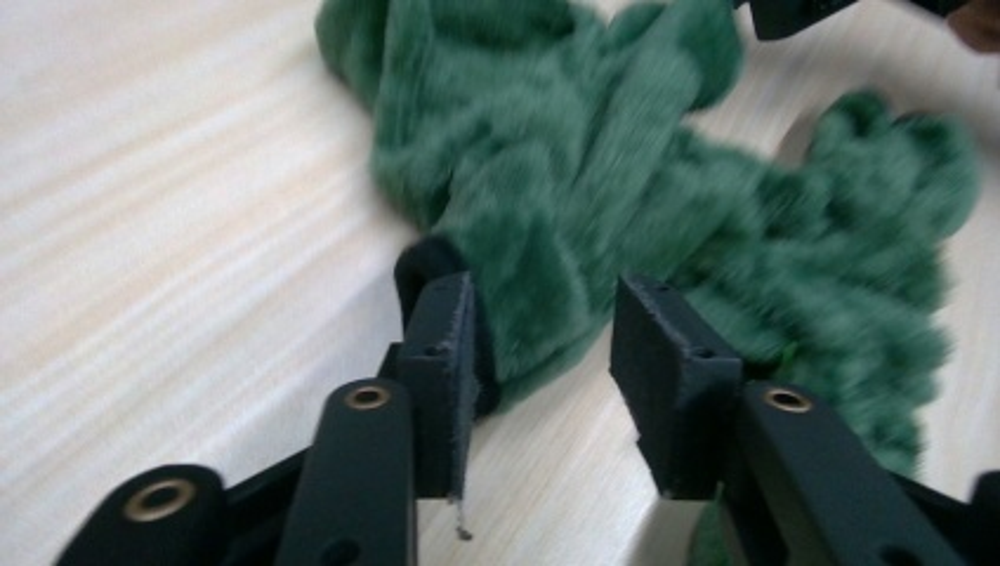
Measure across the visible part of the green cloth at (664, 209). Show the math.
Actual size ≈ 20.0 cm
Edges: (374, 158), (938, 259)
Size in pixels = √((938 - 374)² + (259 - 158)²) = 573 px
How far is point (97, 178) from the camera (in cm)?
17.2
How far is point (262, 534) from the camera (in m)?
0.063
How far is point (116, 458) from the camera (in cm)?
13.1
